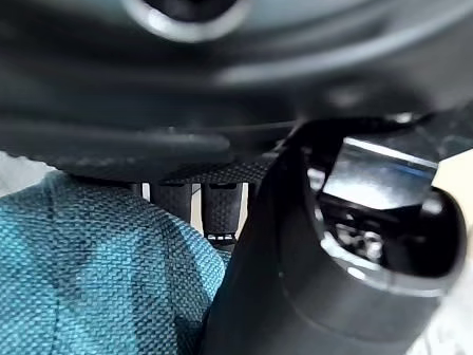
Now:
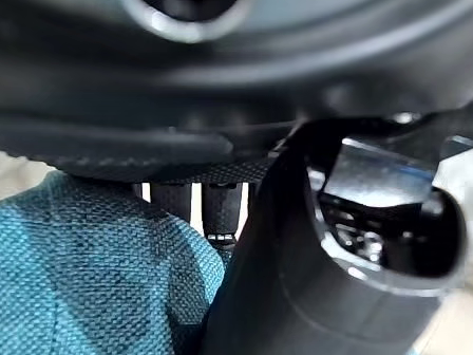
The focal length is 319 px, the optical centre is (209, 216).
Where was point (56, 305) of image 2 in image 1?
moved
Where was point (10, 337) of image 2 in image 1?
moved
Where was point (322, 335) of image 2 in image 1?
on the gripper
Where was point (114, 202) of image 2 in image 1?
on the gripper
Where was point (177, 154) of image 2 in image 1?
on the gripper
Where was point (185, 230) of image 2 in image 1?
on the gripper
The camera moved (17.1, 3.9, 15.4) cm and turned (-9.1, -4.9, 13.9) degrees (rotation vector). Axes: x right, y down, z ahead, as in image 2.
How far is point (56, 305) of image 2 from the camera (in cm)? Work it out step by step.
In image 1: it moved, so can't triangulate
Depth by eye ≈ 6.6 cm
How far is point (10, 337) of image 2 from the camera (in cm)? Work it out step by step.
In image 1: it moved, so can't triangulate
Depth by eye ≈ 6.5 cm
